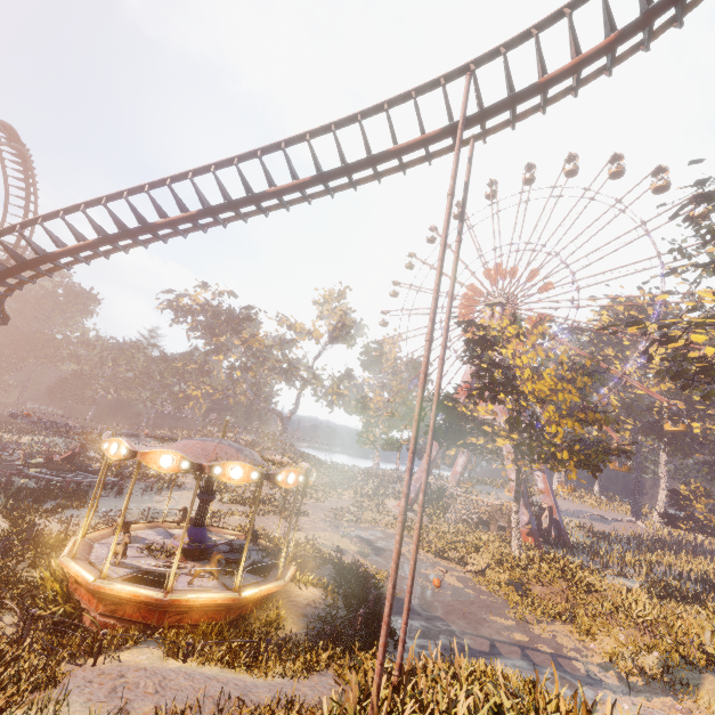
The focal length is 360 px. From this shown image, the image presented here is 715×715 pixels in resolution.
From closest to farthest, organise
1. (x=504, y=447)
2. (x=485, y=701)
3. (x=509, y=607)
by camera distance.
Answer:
(x=485, y=701) → (x=509, y=607) → (x=504, y=447)

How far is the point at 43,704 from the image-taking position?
20.5 ft

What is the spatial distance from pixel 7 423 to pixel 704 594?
69654 mm

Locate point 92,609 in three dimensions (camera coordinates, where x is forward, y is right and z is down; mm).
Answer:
(10405, -7514, 7168)

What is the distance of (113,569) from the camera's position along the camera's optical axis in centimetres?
1044

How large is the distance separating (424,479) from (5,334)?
88886 millimetres

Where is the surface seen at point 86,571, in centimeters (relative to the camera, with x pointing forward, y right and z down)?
(1054, -780, 617)

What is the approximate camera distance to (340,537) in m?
26.2

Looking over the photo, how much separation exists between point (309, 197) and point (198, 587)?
13816 mm

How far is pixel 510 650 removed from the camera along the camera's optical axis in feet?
48.3

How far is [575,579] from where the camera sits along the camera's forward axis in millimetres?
22241

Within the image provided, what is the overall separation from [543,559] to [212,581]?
24.3m

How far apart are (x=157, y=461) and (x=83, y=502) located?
16412 millimetres

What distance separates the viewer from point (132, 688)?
293 inches

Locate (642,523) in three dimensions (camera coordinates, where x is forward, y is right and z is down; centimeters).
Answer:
(5668, 4472, 2610)

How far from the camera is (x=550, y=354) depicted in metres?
26.5

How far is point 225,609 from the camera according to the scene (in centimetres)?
1107

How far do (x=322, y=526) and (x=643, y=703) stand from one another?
64.8ft

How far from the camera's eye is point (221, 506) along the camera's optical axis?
27659 mm

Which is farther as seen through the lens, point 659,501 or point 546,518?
point 659,501

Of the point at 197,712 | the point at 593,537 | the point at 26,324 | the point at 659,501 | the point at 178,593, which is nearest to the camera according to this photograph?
the point at 197,712

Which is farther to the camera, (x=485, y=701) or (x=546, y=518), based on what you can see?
(x=546, y=518)

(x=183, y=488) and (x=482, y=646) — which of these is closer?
(x=482, y=646)
